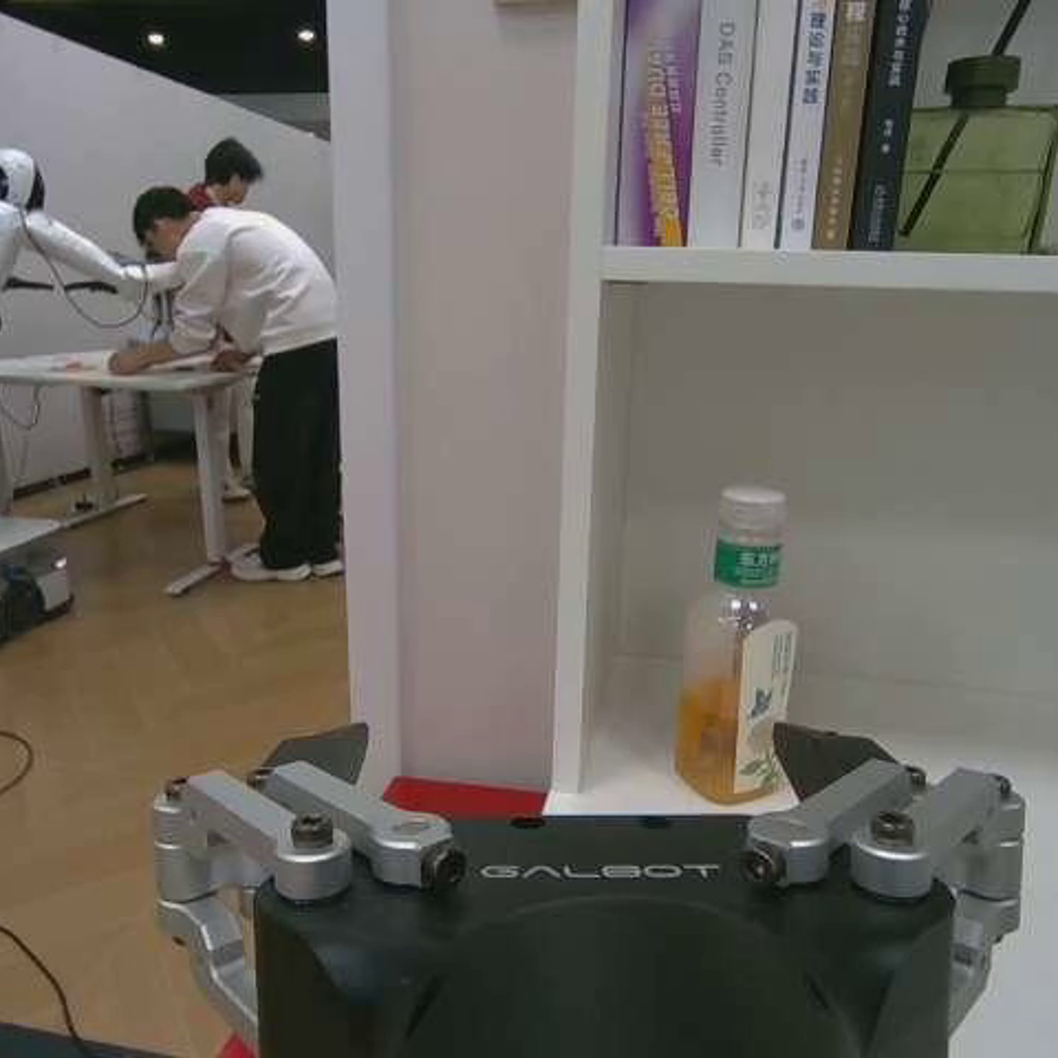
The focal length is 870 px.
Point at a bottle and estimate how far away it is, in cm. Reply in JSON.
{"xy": [737, 662], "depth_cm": 53.5}
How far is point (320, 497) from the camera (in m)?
3.12
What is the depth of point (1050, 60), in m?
0.61
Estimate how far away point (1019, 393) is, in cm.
67.0
